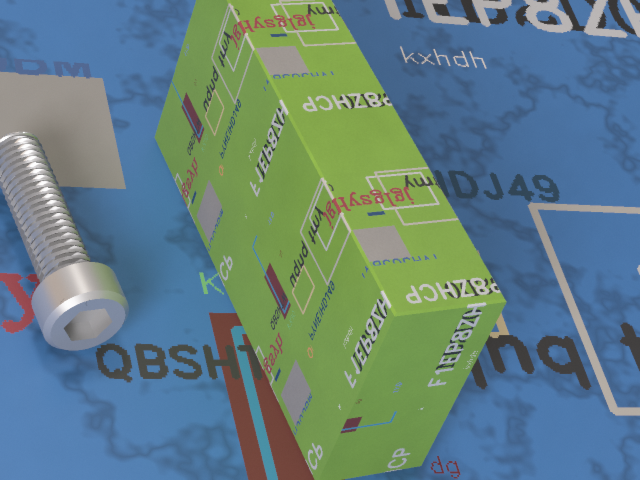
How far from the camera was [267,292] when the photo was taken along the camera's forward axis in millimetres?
672

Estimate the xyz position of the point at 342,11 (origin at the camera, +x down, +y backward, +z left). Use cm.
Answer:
(-10.2, -84.4, -1.0)

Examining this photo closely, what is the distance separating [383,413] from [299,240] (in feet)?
0.21

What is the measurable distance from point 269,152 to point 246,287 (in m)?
0.06

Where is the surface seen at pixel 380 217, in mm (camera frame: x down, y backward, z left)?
(-7, -621, -20)

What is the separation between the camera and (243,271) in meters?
0.69

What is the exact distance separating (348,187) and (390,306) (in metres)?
0.05

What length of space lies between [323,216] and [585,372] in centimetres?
15.4

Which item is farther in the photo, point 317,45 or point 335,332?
point 317,45

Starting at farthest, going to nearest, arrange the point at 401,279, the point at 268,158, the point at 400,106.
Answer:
the point at 400,106 → the point at 268,158 → the point at 401,279

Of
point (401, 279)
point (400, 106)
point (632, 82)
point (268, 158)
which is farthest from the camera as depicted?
point (632, 82)

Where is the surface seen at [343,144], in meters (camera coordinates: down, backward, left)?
(-0.032, -0.641, -0.008)

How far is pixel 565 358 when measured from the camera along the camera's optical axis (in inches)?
28.76

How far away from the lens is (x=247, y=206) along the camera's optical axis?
680 millimetres

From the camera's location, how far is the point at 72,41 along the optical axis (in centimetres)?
77.8

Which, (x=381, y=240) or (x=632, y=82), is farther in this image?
(x=632, y=82)

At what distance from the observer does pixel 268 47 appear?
2.185 feet

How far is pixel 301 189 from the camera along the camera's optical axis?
2.102ft

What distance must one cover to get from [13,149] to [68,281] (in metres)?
0.07

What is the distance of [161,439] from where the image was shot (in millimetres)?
647

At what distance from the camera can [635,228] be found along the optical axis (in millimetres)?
797

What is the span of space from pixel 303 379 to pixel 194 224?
0.10m

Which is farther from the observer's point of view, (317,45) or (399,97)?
(399,97)
